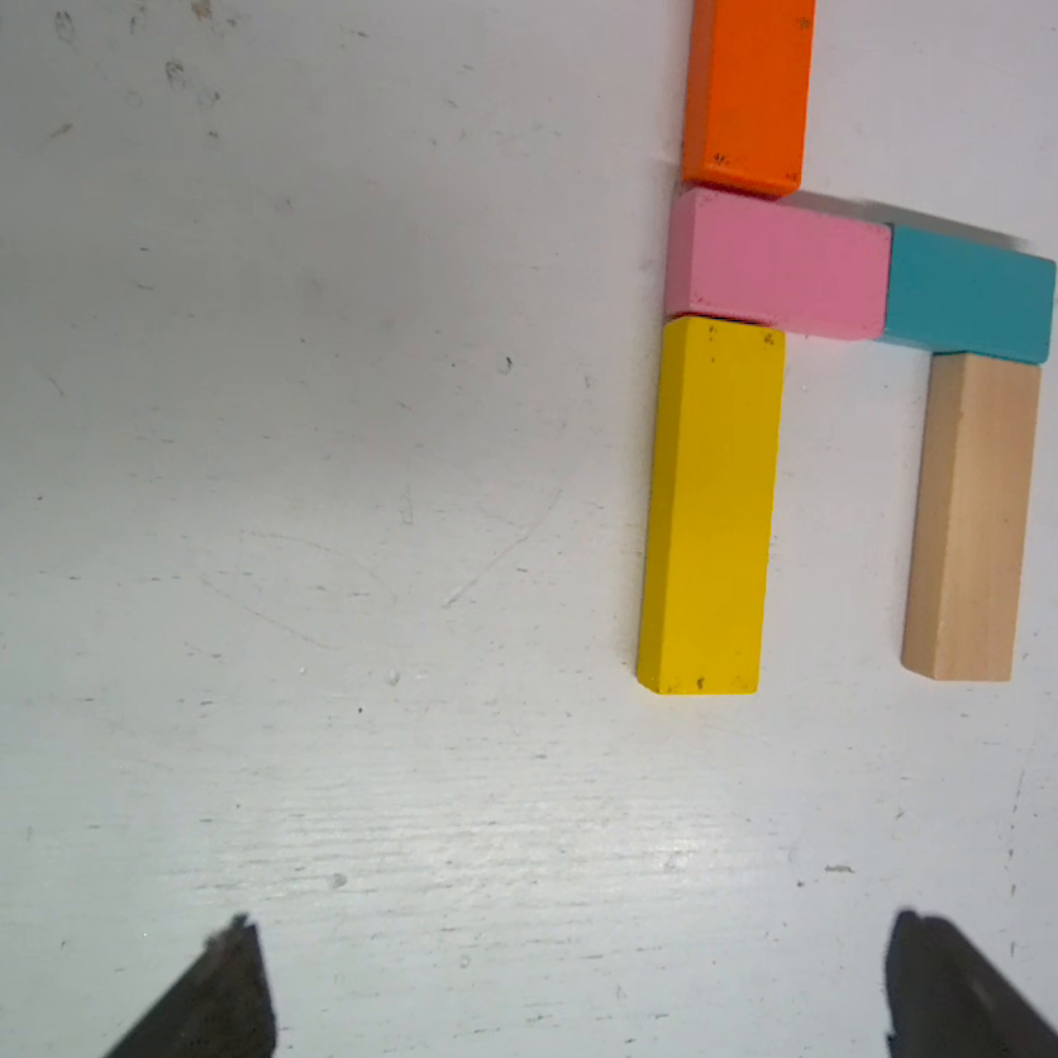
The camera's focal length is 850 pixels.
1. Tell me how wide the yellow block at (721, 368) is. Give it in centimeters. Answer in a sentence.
Side to side, the width of the yellow block at (721, 368) is about 3.2 centimeters.
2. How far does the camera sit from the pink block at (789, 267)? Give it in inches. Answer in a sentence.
The camera is separated from the pink block at (789, 267) by 8.5 inches.
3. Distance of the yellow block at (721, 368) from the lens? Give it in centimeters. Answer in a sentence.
Relative to the camera, the yellow block at (721, 368) sits at a depth of 21.2 centimeters.
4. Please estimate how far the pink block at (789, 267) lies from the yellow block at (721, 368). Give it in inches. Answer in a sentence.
The estimated distance from the yellow block at (721, 368) to the pink block at (789, 267) is 1.2 inches.
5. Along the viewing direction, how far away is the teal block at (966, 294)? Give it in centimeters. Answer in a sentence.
The estimated depth of the teal block at (966, 294) from the camera is 23.7 centimeters.
